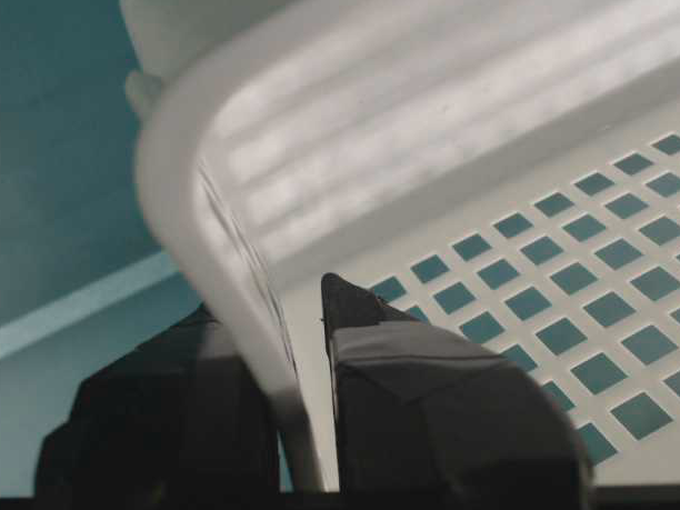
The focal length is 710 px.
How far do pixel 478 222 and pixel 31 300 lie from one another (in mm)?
188

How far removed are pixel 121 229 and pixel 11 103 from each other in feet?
0.217

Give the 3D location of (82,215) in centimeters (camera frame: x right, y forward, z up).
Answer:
(-10.8, 29.3, 1.7)

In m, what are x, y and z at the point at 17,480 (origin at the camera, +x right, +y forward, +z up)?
(-0.149, 0.322, -0.104)

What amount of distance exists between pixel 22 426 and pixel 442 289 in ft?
0.669

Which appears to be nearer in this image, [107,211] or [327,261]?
[327,261]

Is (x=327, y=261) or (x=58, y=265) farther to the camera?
(x=58, y=265)

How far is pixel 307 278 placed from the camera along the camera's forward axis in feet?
0.775

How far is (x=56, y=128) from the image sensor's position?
27.8 cm

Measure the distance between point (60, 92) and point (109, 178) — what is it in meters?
0.039

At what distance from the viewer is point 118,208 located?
29.8 centimetres

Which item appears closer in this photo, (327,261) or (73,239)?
(327,261)

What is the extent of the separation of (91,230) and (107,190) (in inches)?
0.73

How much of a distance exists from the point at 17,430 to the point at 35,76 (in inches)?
6.18

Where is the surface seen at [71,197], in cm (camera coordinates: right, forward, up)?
(-11.1, 29.0, 2.4)

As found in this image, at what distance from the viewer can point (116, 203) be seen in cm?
29.7

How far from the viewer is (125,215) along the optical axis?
30.0 centimetres

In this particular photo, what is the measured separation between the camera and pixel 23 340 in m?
0.302

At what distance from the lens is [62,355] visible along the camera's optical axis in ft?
1.018

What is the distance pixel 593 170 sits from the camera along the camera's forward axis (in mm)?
255

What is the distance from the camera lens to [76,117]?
0.918 feet
